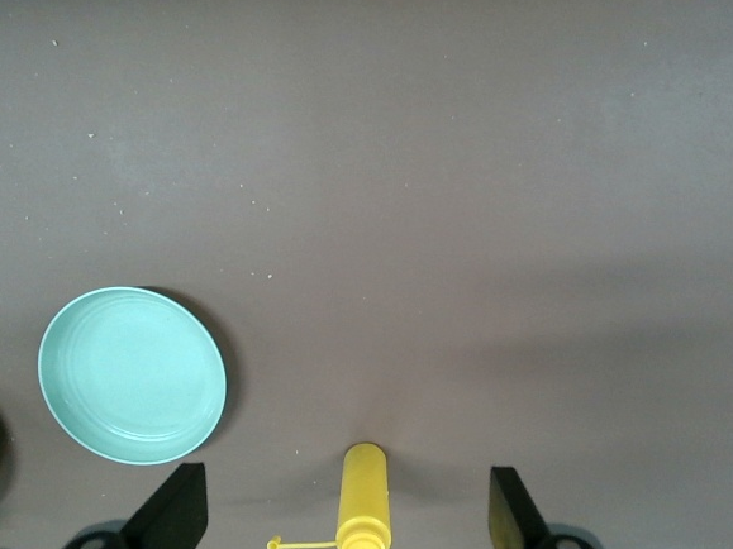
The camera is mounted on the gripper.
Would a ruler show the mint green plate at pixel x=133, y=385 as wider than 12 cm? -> yes
